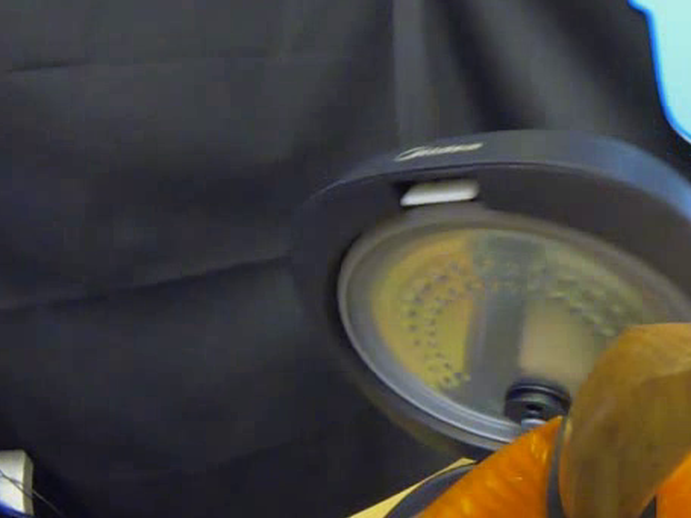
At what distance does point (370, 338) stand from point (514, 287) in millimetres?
97

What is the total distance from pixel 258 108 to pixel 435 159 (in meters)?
0.859

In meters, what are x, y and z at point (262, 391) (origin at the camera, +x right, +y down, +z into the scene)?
(-0.201, 0.304, 0.989)

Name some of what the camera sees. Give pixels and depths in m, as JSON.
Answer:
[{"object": "wooden spoon", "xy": [647, 418], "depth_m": 0.073}]

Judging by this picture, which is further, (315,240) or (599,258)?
(315,240)

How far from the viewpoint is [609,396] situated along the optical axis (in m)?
0.078

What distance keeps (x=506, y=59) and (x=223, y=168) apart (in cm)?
60.2

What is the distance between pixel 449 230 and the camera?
0.192 meters

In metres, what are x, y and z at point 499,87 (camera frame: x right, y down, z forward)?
(0.246, -0.333, 0.752)

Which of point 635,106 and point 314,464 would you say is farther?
point 314,464

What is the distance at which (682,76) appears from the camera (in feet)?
1.457

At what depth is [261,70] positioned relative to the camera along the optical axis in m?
0.921

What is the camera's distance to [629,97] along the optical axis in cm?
54.1

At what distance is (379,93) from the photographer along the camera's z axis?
931 mm

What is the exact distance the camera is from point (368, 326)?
266 millimetres

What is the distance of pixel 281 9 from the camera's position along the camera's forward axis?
2.862ft

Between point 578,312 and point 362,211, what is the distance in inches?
4.16

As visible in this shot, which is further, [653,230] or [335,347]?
[335,347]
